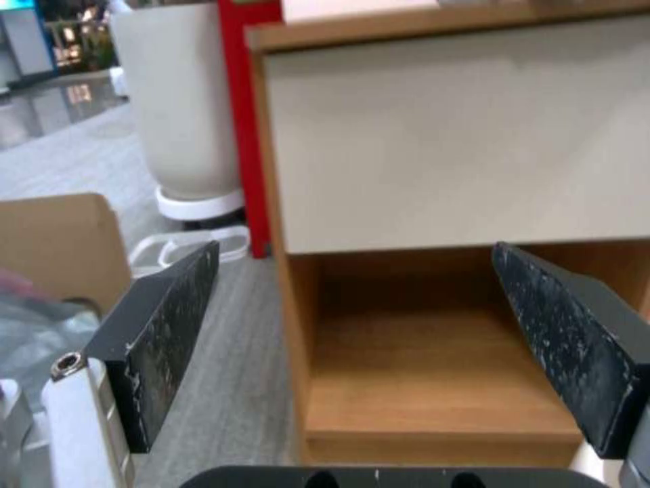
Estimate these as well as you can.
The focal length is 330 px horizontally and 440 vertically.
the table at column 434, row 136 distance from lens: 0.292 m
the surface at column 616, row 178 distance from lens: 0.291 m
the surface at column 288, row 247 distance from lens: 0.345 m
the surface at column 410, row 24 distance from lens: 0.251 m
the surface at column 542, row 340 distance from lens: 0.096 m
